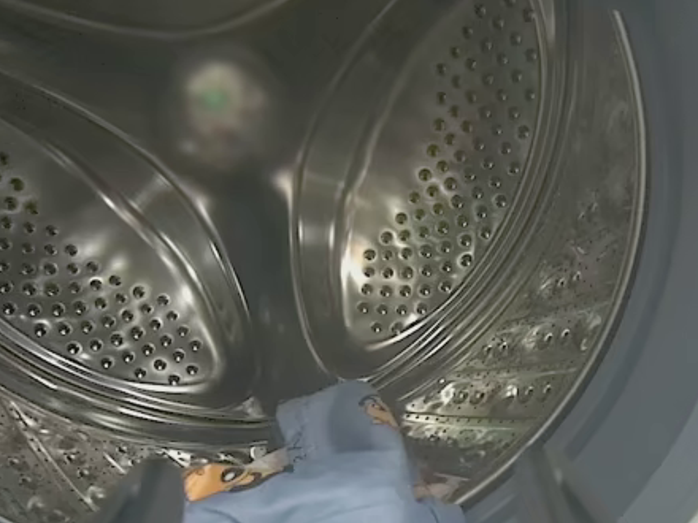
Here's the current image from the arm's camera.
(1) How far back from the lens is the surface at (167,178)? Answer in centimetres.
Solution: approximately 54cm
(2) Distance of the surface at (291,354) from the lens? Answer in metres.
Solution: approximately 0.60m
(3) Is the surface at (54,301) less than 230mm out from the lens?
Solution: no
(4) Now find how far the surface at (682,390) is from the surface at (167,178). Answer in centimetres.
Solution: approximately 38cm
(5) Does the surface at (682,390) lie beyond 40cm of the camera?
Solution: no
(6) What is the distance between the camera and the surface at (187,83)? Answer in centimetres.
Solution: approximately 52cm
